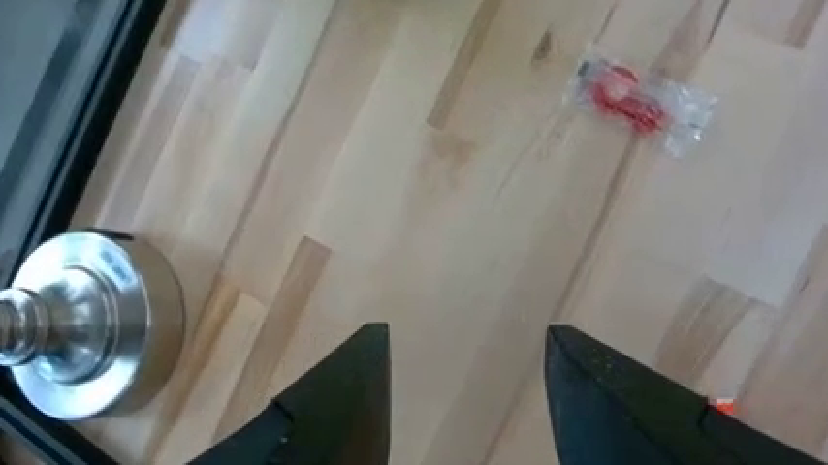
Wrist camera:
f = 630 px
To avoid the red candy near (638, 97), the gripper should sidestep left.
Gripper direction (vertical, image) to get away from the red candy near (638, 97): down.
